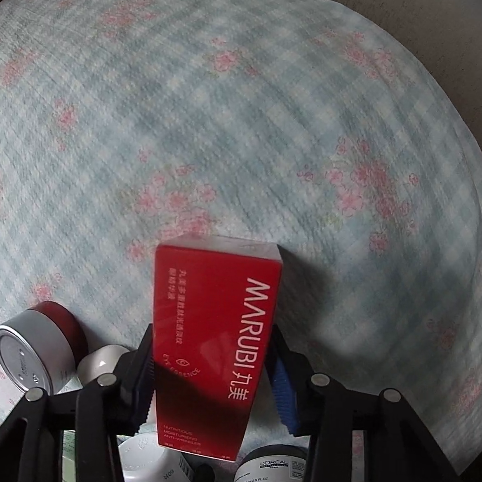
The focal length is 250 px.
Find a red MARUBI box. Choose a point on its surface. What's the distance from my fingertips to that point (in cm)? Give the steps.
Where the fingertips would meet: at (213, 337), depth: about 12.9 cm
Red MARUBI box: at (216, 349), depth: about 8.2 cm
Forward = object depth - fingertip depth = 8.2 - 12.9 = -4.7 cm
Right of the fingertips: about 0.1 cm
Down from the fingertips: about -0.9 cm
Straight-line distance = sqrt(forward^2 + right^2 + down^2) = sqrt((-4.7)^2 + 0.1^2 + (-0.9)^2) = 4.8 cm
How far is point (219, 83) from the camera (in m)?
0.101
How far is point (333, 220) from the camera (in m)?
0.105
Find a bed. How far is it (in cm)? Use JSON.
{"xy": [210, 130], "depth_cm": 10.6}
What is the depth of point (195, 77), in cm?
10.2
